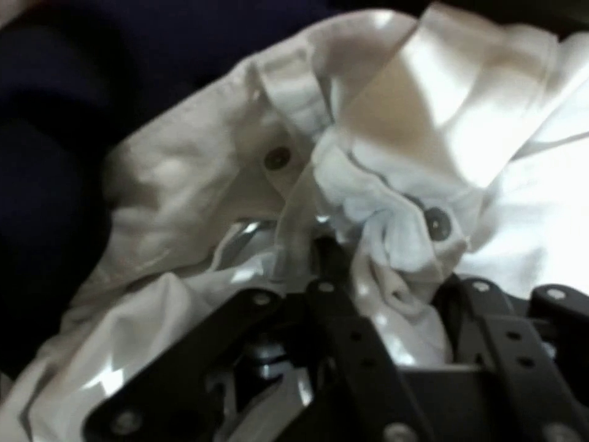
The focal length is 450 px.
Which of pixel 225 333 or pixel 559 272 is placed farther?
pixel 559 272

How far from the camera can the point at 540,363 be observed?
8.8 cm

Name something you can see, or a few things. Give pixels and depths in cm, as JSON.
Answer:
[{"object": "white clothing", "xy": [275, 142], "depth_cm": 15.3}]

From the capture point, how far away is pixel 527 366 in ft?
0.287

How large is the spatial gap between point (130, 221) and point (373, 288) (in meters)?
0.085

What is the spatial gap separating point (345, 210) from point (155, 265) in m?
0.067

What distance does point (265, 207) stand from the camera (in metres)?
0.157

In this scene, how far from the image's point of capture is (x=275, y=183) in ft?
0.502

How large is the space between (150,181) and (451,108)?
0.098 metres

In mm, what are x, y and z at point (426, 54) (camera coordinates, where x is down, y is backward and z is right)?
(-49, -133, 39)

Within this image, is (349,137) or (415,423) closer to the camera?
(415,423)

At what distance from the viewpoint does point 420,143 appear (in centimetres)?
13.6

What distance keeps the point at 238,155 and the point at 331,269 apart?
5.0 centimetres

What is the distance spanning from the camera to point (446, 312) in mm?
119

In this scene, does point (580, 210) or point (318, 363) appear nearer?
point (318, 363)

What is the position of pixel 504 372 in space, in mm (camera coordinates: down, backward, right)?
(28, -85, 39)

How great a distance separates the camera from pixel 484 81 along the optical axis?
13.8 cm

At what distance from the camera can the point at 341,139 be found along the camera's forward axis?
13.6 centimetres
